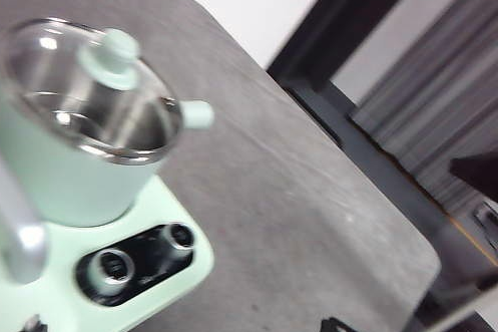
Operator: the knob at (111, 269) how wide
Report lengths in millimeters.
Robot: About 38 mm
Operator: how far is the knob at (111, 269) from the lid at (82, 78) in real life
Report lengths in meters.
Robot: About 0.150 m
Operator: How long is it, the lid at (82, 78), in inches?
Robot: About 6.0 in
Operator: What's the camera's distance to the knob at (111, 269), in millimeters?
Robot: About 362 mm
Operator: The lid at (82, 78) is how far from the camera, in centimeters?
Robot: About 35.4 cm
